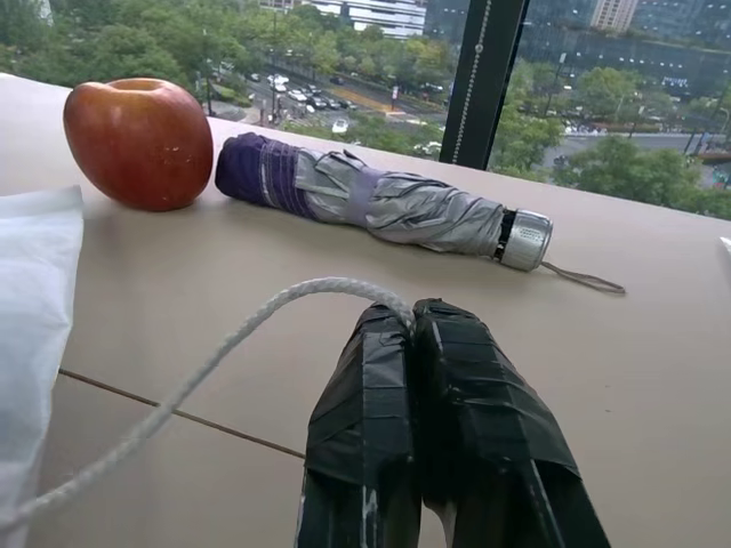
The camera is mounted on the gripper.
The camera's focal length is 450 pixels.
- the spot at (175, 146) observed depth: 276 mm
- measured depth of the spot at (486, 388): 64 mm
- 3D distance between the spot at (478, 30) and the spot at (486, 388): 679 mm
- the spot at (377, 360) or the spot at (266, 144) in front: the spot at (377, 360)
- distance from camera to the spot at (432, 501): 66 mm
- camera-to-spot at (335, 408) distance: 65 mm
